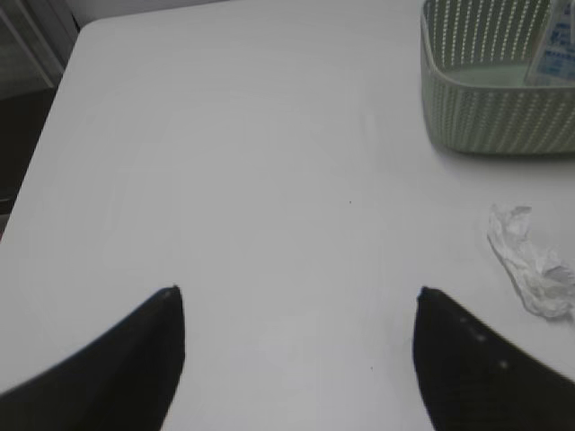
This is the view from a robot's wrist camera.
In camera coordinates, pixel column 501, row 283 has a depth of 34 centimetres.
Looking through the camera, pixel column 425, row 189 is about 40 centimetres away.
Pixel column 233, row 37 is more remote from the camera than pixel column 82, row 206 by 16 centimetres.
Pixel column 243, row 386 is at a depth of 31 centimetres.
